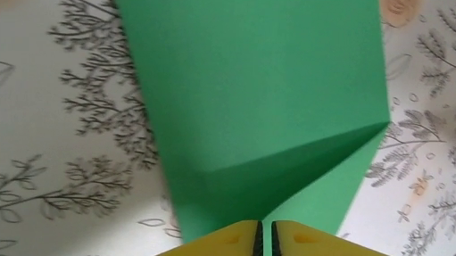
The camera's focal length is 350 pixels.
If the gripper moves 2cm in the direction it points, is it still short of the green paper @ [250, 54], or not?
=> Yes.
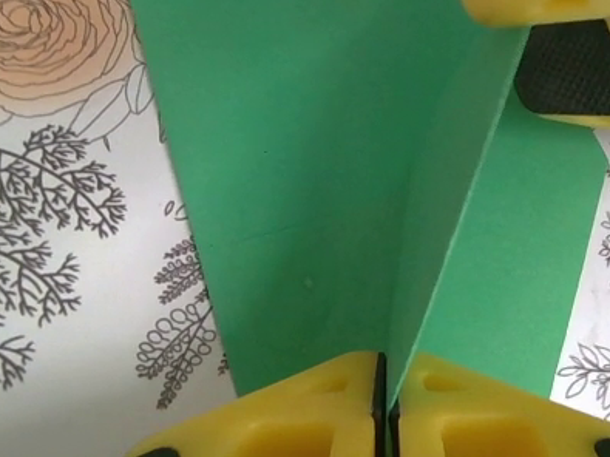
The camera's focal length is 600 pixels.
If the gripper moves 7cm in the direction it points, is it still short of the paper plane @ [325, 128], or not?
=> No.
